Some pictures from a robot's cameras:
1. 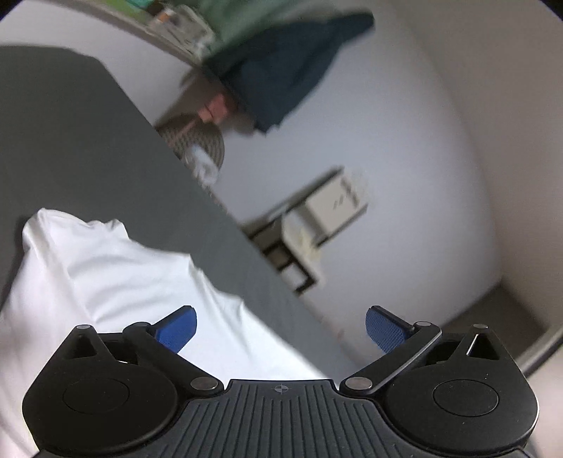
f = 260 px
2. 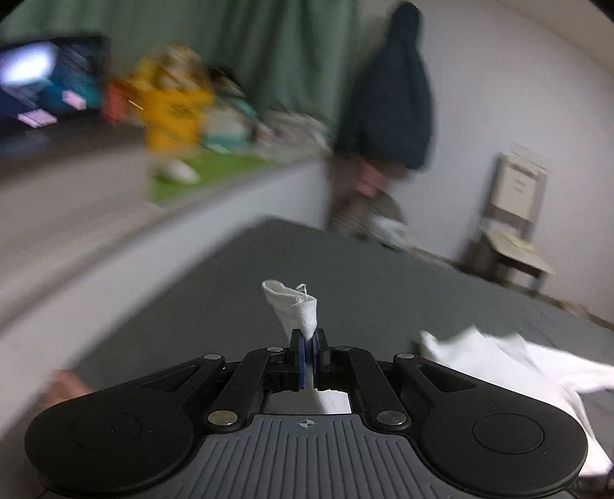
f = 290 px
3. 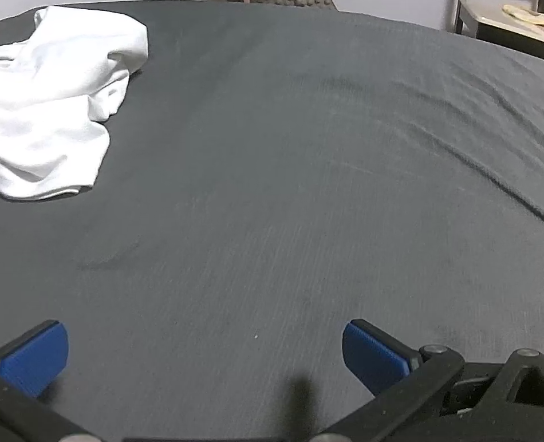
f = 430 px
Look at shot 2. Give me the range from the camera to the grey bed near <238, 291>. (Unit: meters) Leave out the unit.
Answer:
0.53
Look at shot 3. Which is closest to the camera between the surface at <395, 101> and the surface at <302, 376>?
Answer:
surface at <302, 376>
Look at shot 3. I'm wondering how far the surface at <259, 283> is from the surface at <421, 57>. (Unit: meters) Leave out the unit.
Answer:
0.40
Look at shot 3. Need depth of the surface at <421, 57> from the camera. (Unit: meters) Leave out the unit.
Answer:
0.48
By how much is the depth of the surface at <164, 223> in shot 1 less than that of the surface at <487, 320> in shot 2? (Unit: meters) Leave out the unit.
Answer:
0.17
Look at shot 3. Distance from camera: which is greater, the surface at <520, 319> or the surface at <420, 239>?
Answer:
surface at <420, 239>
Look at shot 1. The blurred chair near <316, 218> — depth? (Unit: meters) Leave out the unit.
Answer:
1.79
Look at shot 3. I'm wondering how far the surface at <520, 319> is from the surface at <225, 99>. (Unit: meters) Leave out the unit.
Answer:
0.28
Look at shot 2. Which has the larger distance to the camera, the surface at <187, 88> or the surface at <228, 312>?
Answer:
surface at <187, 88>
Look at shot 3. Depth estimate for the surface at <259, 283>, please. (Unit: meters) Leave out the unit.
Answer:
0.21
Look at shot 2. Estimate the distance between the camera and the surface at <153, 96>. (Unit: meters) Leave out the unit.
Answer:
0.70
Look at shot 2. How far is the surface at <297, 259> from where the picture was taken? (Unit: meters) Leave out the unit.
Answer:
0.68
